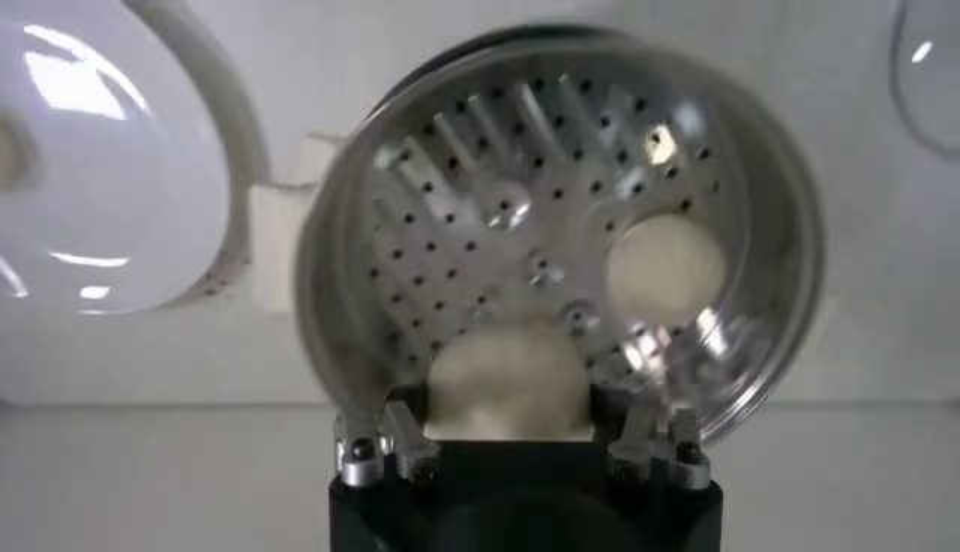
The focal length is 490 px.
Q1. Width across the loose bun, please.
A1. About 76 mm, judging by the image.

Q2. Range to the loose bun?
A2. Maybe 312 mm.

